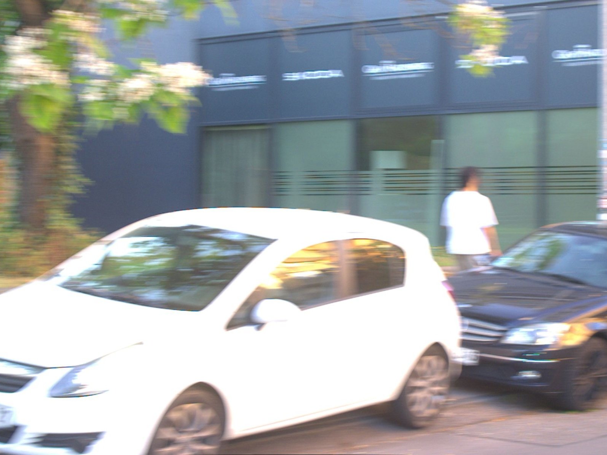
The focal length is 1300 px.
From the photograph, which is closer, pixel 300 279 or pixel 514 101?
pixel 300 279

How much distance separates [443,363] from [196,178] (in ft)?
50.8

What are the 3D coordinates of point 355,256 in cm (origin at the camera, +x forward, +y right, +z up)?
(859, 34, -19)

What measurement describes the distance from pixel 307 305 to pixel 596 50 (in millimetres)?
12093

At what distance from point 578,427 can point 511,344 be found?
86 cm

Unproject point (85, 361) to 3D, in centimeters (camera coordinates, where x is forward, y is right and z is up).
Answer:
(698, -117, -72)

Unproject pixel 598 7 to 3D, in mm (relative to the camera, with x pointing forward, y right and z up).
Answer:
(19218, 4351, 3221)

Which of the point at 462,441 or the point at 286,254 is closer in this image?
the point at 286,254

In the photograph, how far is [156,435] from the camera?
23.0 ft

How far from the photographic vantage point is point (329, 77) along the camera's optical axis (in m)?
22.2

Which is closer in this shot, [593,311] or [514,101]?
[593,311]

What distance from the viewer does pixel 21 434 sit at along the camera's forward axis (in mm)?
7035

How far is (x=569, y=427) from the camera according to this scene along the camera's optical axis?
9853 mm

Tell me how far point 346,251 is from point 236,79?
1527 cm

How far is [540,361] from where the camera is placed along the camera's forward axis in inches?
397

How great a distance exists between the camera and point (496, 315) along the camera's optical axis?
33.7 ft

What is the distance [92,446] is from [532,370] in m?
4.28

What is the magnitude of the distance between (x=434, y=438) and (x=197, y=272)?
81.2 inches

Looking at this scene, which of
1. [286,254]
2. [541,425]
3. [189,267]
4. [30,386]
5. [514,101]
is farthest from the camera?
[514,101]

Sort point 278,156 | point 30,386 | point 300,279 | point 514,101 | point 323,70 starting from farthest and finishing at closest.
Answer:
point 278,156
point 323,70
point 514,101
point 300,279
point 30,386

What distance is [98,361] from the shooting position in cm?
706

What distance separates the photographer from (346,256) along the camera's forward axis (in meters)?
8.51

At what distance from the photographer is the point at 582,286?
11.1 meters
